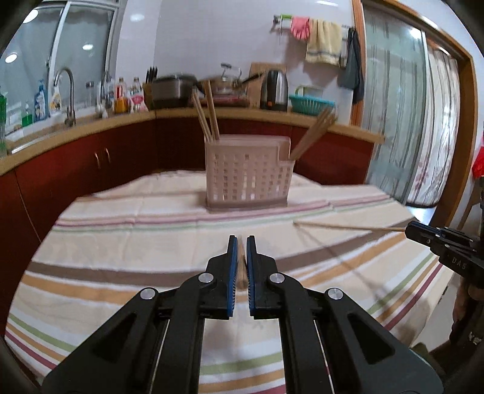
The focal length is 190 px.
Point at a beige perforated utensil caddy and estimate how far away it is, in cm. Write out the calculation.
Position in the image: (249, 170)
Edges: (206, 172), (293, 170)
Apparent span = sqrt((293 - 206)^2 + (172 - 170)^2) = 87 px
Real span: about 17.9 cm
Depth = focal length * real span / apparent span = 190 * 17.9 / 87 = 39.1 cm
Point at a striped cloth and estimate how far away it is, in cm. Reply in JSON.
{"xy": [148, 232], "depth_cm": 31.1}
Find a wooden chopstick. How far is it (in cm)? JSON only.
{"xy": [296, 223], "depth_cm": 36.4}
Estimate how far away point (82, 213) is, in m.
0.327
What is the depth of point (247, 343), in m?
0.158
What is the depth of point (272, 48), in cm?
101.2
